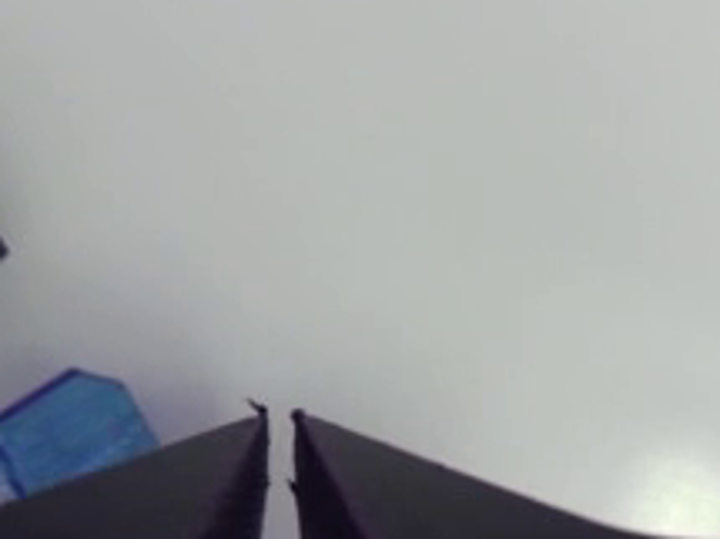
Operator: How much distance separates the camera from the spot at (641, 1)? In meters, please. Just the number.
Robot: 0.167
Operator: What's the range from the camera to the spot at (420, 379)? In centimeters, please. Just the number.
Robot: 14.4
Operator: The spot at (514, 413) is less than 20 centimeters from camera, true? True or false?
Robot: true
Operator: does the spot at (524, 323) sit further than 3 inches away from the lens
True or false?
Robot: true
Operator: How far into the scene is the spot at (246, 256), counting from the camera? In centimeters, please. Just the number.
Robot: 14.6
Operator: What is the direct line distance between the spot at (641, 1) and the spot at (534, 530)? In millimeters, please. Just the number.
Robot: 142
